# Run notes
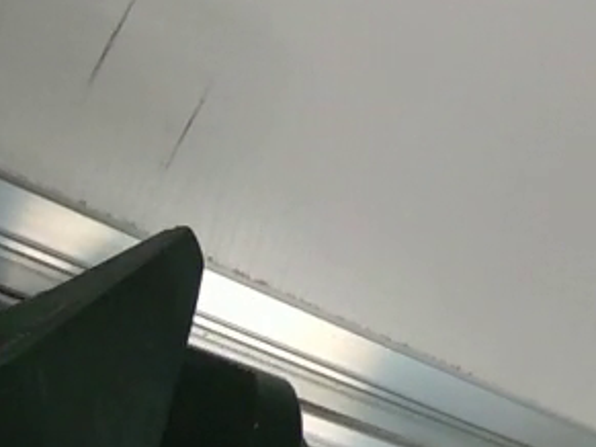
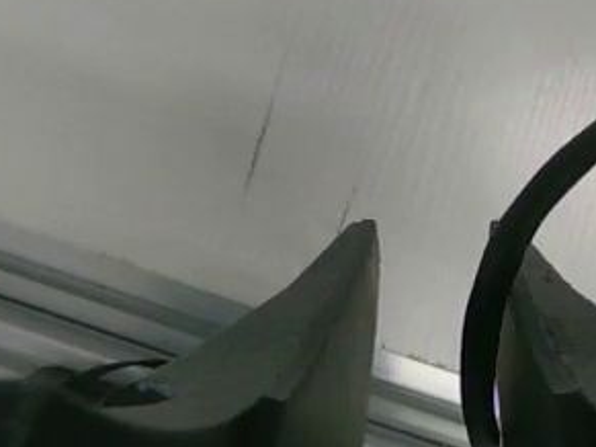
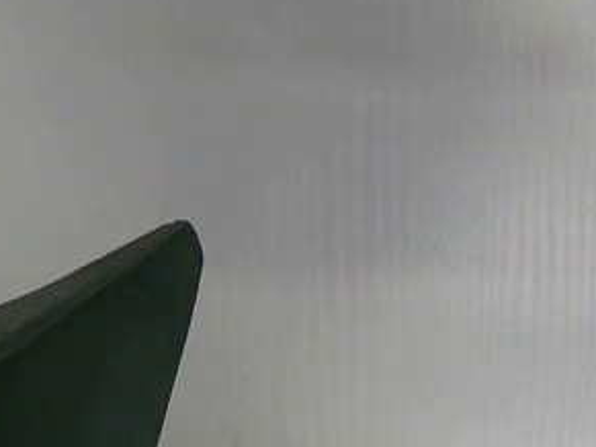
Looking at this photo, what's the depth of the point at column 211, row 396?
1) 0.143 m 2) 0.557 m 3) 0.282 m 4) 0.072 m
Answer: 3) 0.282 m
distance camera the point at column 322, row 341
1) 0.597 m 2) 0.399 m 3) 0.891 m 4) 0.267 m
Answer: 4) 0.267 m
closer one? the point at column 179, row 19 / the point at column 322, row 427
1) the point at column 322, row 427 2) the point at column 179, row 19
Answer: 2) the point at column 179, row 19
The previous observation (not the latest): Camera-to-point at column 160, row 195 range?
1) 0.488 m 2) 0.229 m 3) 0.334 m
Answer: 3) 0.334 m
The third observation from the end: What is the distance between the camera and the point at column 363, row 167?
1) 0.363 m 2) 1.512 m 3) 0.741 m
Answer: 1) 0.363 m
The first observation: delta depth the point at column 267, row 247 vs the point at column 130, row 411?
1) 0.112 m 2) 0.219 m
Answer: 2) 0.219 m
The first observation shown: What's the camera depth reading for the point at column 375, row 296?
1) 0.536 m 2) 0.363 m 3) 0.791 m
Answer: 2) 0.363 m
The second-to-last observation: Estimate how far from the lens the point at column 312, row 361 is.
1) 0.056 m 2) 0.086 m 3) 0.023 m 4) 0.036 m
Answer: 2) 0.086 m
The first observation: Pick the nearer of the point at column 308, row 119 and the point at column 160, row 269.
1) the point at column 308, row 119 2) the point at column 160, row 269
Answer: 2) the point at column 160, row 269
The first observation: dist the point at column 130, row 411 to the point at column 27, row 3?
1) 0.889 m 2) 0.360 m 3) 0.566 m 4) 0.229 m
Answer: 4) 0.229 m
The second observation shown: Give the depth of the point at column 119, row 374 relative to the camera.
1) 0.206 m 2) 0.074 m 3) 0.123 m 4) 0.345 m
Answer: 4) 0.345 m
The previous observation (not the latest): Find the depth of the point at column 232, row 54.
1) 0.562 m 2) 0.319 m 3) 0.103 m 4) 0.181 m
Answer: 2) 0.319 m
